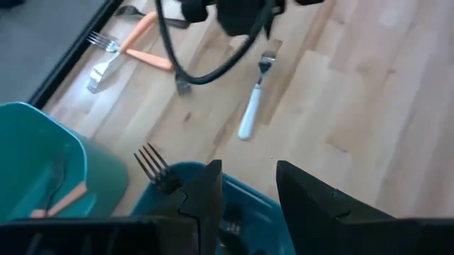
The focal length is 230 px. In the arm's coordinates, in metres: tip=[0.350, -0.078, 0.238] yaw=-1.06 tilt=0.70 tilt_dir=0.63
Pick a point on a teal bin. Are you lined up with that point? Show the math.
Teal bin: at (37, 140)
Going straight down, the gripper lands at: (252, 191)
Offset right in the picture: about -0.338 m
Offset up in the picture: about 0.086 m
Picture right, in the arm's axes = (cos(yaw), sin(yaw)) = (cos(-1.06), sin(-1.06)) = (0.489, -0.872)
Picture up, in the arm's axes = (-sin(yaw), cos(yaw)) = (0.872, 0.489)
Move = offset right * picture right + offset up * picture up = -0.338 * (0.489, -0.872) + 0.086 * (0.872, 0.489) = (-0.090, 0.337) m
Goal = tip + move = (0.350, -0.078) + (-0.090, 0.337) = (0.260, 0.259) m
Length of the move = sqrt((-0.090)^2 + 0.337^2) = 0.349 m
Lined up (within 0.02 m)? 0.349 >= 0.02, so no
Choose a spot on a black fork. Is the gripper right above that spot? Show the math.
Black fork: at (164, 178)
Going straight down, the gripper lands at: (252, 191)
Offset right in the picture: about -0.091 m
Offset up in the picture: about 0.014 m
Picture right, in the arm's axes = (cos(yaw), sin(yaw)) = (cos(-1.06), sin(-1.06)) = (0.489, -0.872)
Picture up, in the arm's axes = (-sin(yaw), cos(yaw)) = (0.872, 0.489)
Move = offset right * picture right + offset up * picture up = -0.091 * (0.489, -0.872) + 0.014 * (0.872, 0.489) = (-0.032, 0.086) m
Goal = tip + move = (0.350, -0.078) + (-0.032, 0.086) = (0.318, 0.008) m
Length of the move = sqrt((-0.032)^2 + 0.086^2) = 0.092 m
Lined up (within 0.02 m)? 0.092 >= 0.02, so no
